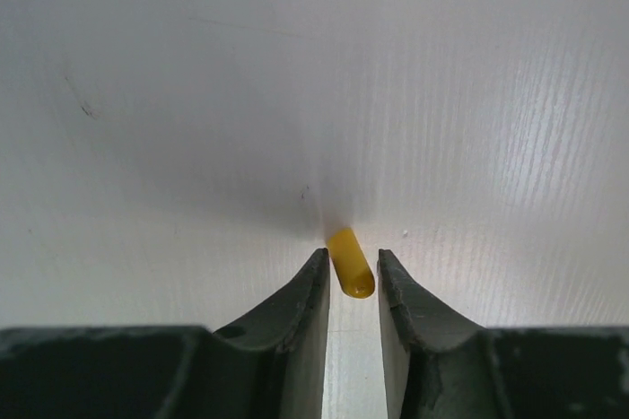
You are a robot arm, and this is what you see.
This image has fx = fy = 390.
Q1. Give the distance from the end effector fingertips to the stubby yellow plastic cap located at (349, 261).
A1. 0.9 centimetres.

